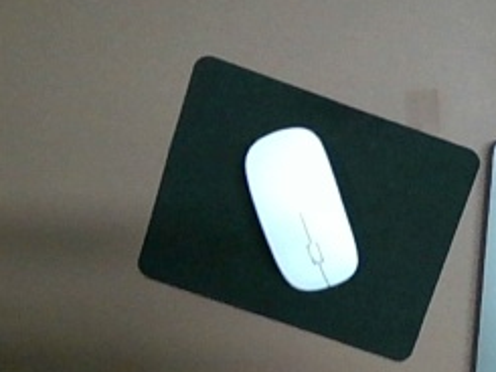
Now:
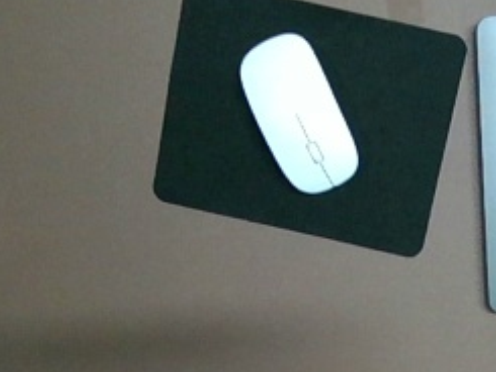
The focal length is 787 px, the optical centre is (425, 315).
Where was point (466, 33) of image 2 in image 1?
[481, 149]
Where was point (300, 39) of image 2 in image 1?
[312, 134]
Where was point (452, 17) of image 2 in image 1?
[469, 131]
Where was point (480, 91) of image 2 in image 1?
[490, 210]
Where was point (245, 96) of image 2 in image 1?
[248, 184]
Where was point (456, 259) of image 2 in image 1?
[443, 369]
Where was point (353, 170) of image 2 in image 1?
[351, 273]
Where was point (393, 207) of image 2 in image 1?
[387, 312]
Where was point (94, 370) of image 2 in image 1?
out of view
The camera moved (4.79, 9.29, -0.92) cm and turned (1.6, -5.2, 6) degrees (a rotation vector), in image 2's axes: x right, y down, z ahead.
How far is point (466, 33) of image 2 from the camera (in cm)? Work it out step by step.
In image 1: (481, 149)
Lens distortion: small
Without the rotation = (481, 149) rotated by (-1.6, 5.2, -6) degrees = (536, 162)
Shift in y = 162 - 33 = 129 px
Pixels from centre = 162 - 315 = -153 px
Depth = (focal length * move down - pixels from centre * move ahead) / shift = (787 * 9.29 - (-153) * (-0.92)) / 129 = (7311.23 - 140.76) / 129 = 7170.47 / 129 = 55.6 cm
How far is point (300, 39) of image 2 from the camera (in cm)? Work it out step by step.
In image 1: (312, 134)
Lens distortion: small
Without the rotation = (312, 134) rotated by (-1.6, 5.2, -6) degrees = (368, 167)
Shift in y = 167 - 39 = 128 px
Pixels from centre = 167 - 315 = -148 px
Depth = (focal length * move down - pixels from centre * move ahead) / shift = (787 * 9.29 - (-148) * (-0.92)) / 128 = (7311.23 - 136.16) / 128 = 7175.07 / 128 = 56.1 cm
